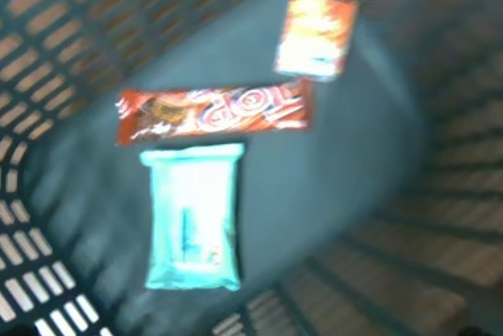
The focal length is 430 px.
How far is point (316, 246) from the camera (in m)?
0.399
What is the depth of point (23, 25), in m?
0.254
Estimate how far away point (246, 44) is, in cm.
40.7
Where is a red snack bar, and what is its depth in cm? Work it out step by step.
Location: (163, 115)
Endpoints: (120, 118), (310, 106)
Size in pixels = √((310 - 120)² + (118 - 106)²) = 190 px
True size ≈ 17.6 cm
Depth = focal length × true size / size in pixels = 430 × 17.6 / 190 = 39.8 cm
